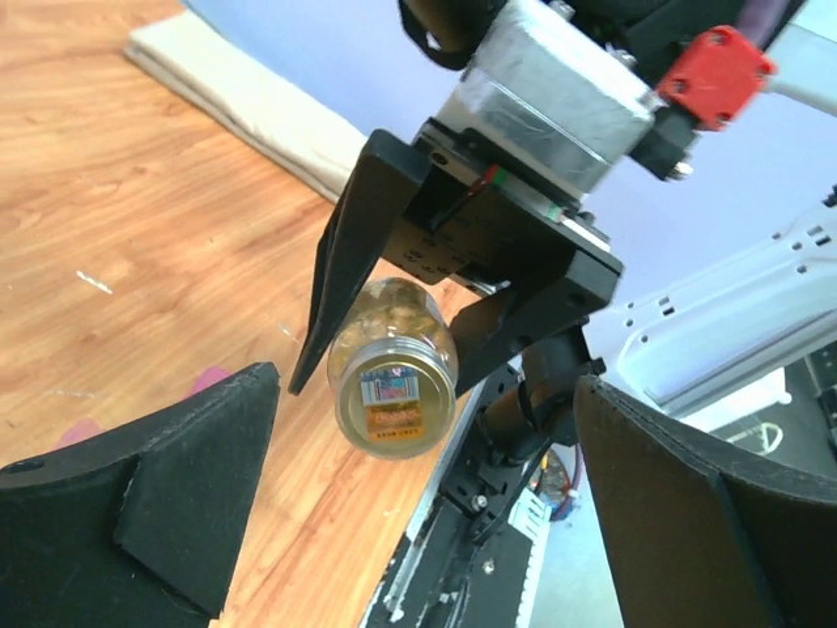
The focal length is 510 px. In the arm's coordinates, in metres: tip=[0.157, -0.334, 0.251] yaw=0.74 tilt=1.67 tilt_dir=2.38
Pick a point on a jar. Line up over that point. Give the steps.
Jar: at (394, 366)
Going straight down, the gripper lands at: (371, 433)
Gap right in the picture ≈ -0.005 m, after correcting for the viewing angle (in raw pixels, the point is right of the landing spot)
Gap up in the picture ≈ 0.013 m
Picture right, in the arm's axes = (cos(yaw), sin(yaw)) = (cos(0.74), sin(0.74)) = (0.738, 0.674)
Picture up, in the arm's axes = (-sin(yaw), cos(yaw)) = (-0.674, 0.738)
Move = gap right × picture right + gap up × picture up = -0.005 × (0.738, 0.674) + 0.013 × (-0.674, 0.738) = (-0.012, 0.006) m
New position = tip + move = (0.157, -0.334) + (-0.012, 0.006) = (0.145, -0.328) m
Length of the move = √((-0.012)² + 0.006²) = 0.013 m
Lined up to begin with (within 0.02 m)? 0.013 < 0.02, so yes
